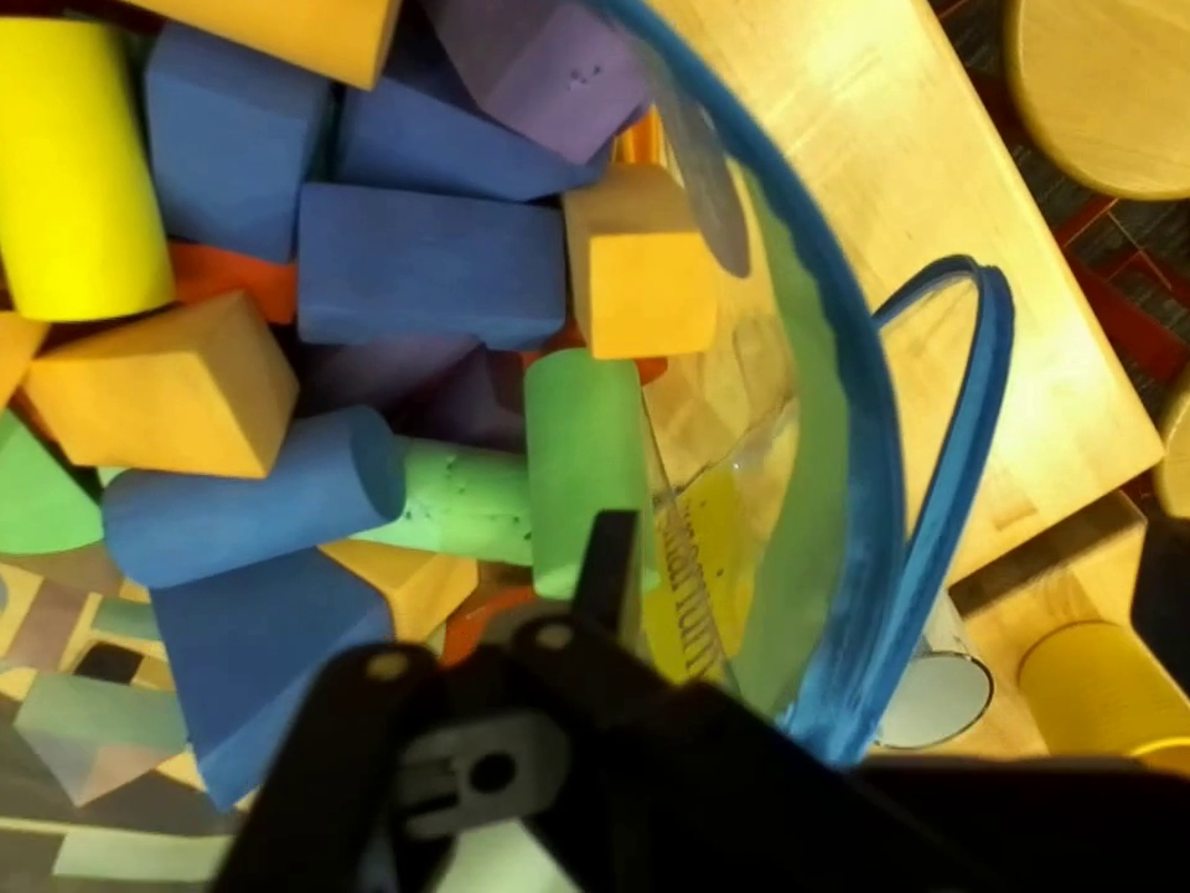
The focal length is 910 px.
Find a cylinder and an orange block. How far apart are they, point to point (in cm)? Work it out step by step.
Cylinder: pixel (37, 70), depth: about 22.0 cm
Orange block: pixel (164, 395), depth: about 23.9 cm
Offset in the image plane: about 8.0 cm
Depth offset = 23.9 - 22.0 = 1.9 cm
Distance = sqrt(offset in the image plane^2 + depth offset^2) = sqrt(8.0^2 + 1.9^2) = 8.2 cm
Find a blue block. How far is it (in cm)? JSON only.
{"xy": [236, 107], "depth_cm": 22.2}
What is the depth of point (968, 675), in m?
0.46
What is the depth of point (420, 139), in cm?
25.4
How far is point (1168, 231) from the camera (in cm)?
151.0
